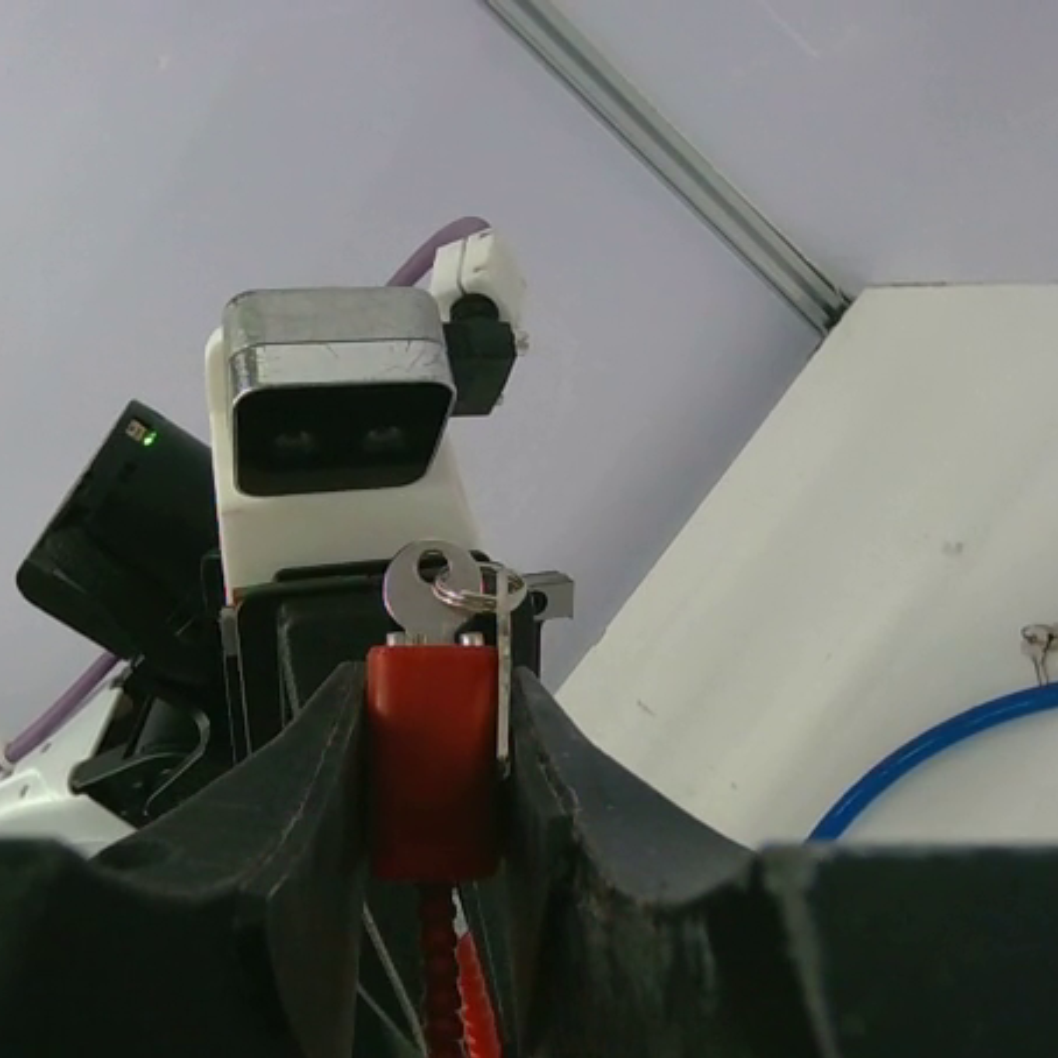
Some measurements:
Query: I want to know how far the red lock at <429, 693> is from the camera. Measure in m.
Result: That's 0.119 m.
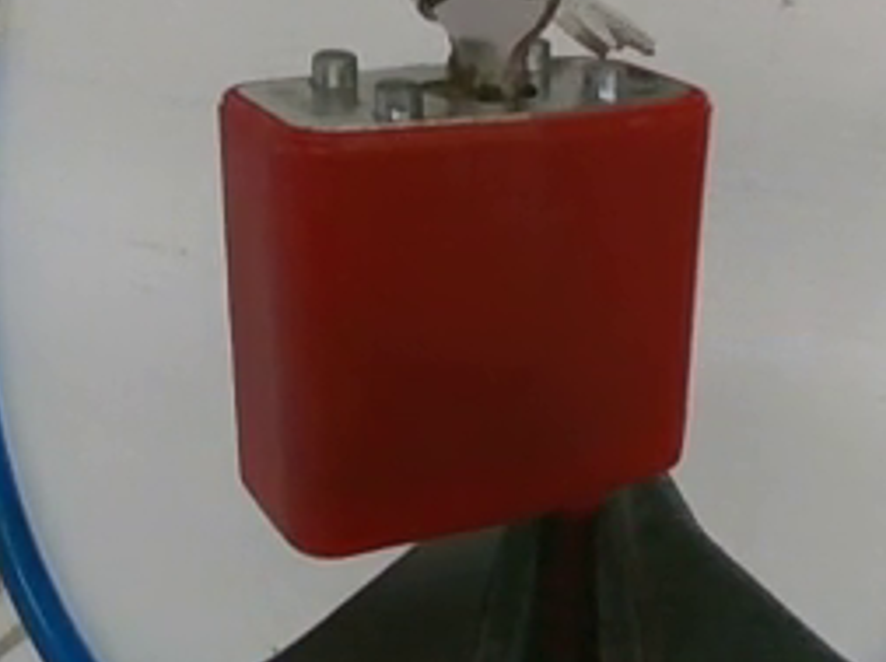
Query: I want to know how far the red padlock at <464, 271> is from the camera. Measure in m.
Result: That's 0.092 m.
